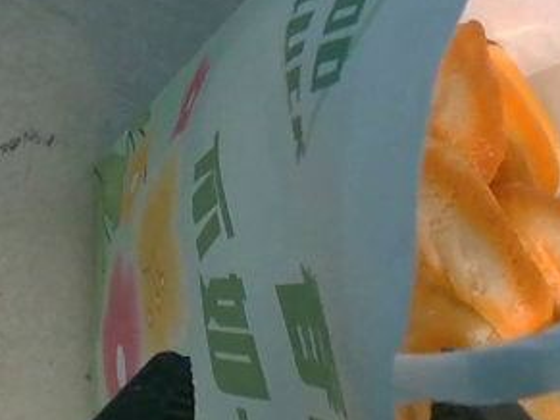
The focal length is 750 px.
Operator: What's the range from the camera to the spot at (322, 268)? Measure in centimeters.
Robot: 8.9 cm.
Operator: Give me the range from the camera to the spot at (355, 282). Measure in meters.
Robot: 0.078 m.
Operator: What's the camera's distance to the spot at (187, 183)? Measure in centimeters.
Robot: 14.3 cm.
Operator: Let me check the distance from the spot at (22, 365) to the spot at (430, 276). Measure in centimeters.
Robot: 19.6 cm.
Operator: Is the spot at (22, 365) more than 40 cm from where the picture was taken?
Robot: Nope.
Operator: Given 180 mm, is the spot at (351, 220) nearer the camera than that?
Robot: Yep.
